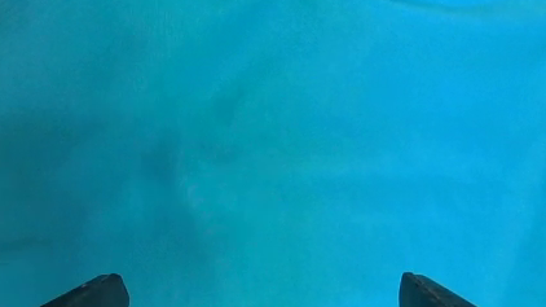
Report the depth value at the teal cloth at (259, 114).
Answer:
191 millimeters
Work out how far left or right the teal cloth at (259, 114) is from the claw.
Answer:
left by 2 millimeters
